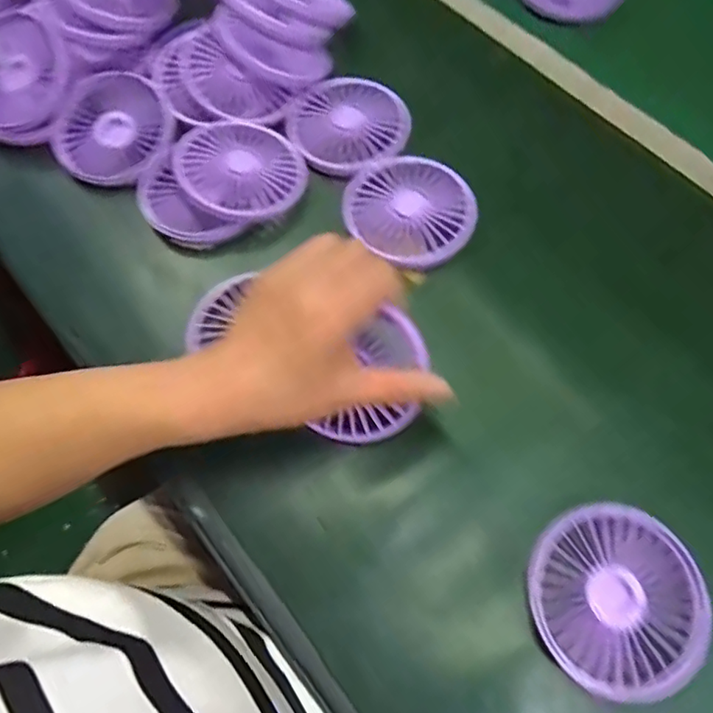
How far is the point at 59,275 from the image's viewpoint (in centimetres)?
44.8

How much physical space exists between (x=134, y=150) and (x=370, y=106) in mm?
180

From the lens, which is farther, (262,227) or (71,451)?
(262,227)

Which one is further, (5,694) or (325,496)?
(325,496)

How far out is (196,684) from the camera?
0.23 meters

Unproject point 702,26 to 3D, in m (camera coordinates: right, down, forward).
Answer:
(0.301, -0.286, 0.509)

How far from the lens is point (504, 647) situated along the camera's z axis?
12.16 inches

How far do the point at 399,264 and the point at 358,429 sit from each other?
0.390 ft

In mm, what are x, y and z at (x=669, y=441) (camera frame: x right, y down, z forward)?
(202, 55, 379)

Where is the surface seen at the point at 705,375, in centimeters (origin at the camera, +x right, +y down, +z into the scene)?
(22.6, 1.2, 37.9)

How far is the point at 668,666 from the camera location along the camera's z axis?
0.29 metres

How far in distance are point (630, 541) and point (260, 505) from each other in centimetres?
21.0

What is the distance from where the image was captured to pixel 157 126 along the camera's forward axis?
433 mm

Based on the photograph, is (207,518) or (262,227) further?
(262,227)

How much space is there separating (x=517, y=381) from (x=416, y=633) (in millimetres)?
169

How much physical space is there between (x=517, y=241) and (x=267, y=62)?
0.780ft

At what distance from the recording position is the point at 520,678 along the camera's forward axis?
30.1 centimetres

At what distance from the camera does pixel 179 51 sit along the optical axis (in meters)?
0.45

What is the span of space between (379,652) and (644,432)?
21.9 cm

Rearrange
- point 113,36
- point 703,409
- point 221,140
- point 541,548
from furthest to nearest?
1. point 113,36
2. point 221,140
3. point 703,409
4. point 541,548

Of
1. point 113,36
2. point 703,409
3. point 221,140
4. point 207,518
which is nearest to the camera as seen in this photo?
point 207,518

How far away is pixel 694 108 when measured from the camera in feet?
1.80

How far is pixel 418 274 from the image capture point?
0.40m
